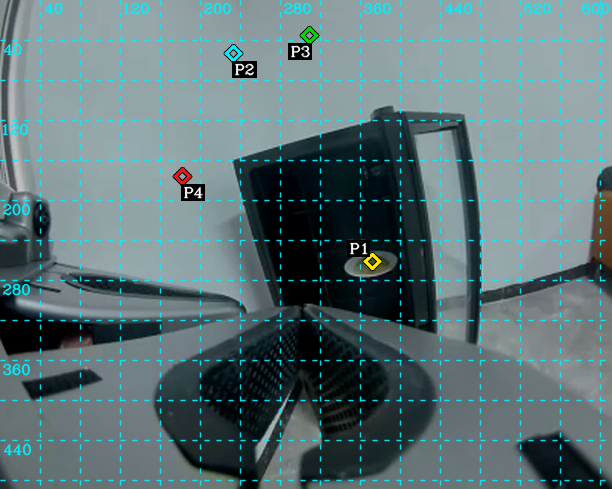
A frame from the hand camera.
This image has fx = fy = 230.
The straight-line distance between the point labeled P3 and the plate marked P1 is 117 cm.
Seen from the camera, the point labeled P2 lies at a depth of 81 cm.
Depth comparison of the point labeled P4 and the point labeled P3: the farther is the point labeled P3.
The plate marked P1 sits 68 cm from the camera.
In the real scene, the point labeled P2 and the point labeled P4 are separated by 73 cm, point to point.
